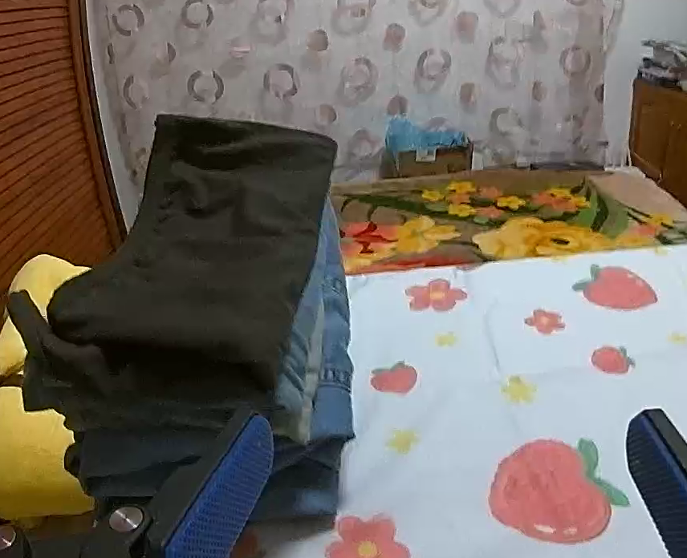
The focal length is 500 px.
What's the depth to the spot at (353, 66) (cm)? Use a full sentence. From the viewpoint of this photo, the spot at (353, 66) is 196 cm away.
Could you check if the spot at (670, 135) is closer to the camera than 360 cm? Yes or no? yes
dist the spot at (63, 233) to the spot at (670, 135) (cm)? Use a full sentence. From the spot at (63, 233) to the spot at (670, 135) it is 224 cm.
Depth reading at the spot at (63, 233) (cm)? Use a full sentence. Looking through the camera, the spot at (63, 233) is about 100 cm away.
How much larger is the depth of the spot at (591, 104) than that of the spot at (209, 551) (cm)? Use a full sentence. Along the optical axis, the spot at (591, 104) is offset behind the spot at (209, 551) by 188 cm.
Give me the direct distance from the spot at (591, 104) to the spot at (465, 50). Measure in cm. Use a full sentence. In the real scene, the spot at (591, 104) and the spot at (465, 50) are separated by 63 cm, point to point.
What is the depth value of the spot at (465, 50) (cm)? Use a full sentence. In camera coordinates, the spot at (465, 50) has a depth of 192 cm.
